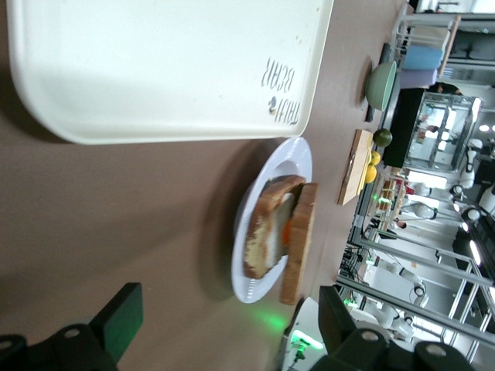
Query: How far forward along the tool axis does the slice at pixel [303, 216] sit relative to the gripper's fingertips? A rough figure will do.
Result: 15 centimeters
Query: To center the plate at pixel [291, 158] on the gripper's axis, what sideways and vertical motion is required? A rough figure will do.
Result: 6 centimeters to the right, 8 centimeters up
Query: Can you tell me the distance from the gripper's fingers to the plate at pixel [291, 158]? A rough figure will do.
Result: 24 centimeters
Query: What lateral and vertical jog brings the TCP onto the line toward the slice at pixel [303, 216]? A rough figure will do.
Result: 7 centimeters to the right, 2 centimeters up
